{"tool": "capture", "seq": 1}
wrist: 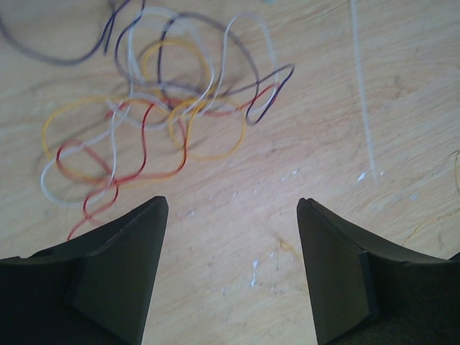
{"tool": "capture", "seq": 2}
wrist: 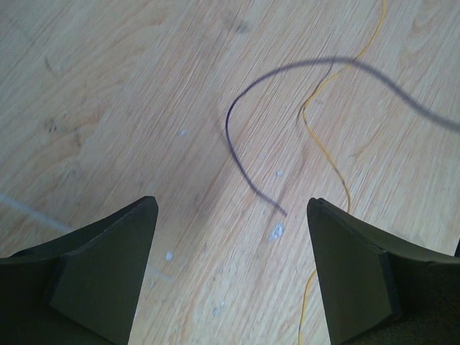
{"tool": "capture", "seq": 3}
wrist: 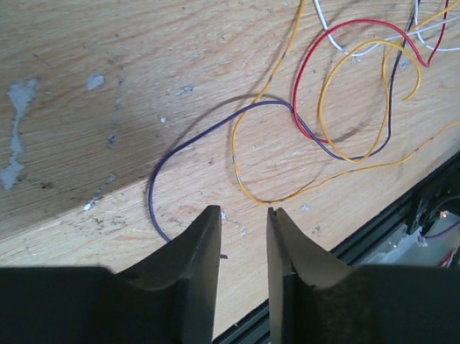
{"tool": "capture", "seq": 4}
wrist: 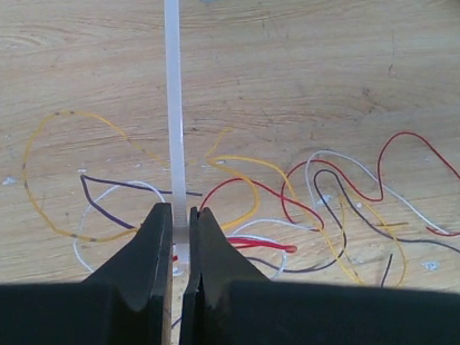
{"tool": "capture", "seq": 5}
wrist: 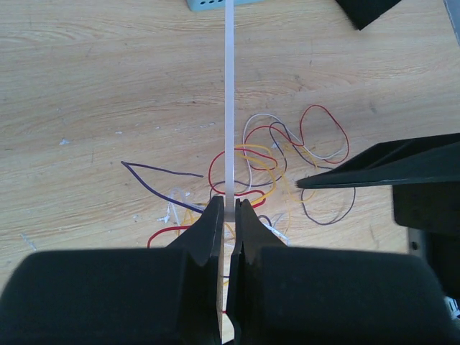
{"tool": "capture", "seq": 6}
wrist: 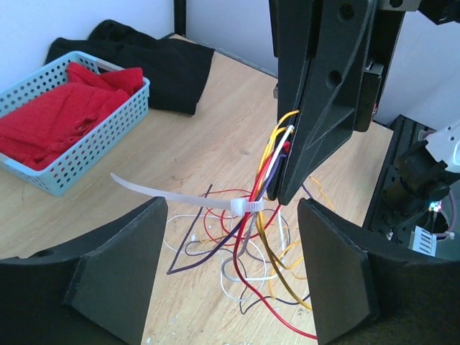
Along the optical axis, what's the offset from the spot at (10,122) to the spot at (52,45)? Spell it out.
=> eleven centimetres
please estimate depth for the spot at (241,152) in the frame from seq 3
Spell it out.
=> nineteen centimetres
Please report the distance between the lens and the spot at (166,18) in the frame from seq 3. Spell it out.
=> fourteen centimetres
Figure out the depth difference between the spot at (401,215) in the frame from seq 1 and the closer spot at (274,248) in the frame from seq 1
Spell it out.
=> seven centimetres
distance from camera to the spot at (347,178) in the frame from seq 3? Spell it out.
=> twenty-nine centimetres
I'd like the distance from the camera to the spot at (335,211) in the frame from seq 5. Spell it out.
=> forty-six centimetres
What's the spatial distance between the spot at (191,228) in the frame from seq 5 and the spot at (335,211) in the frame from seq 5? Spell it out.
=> forty-one centimetres
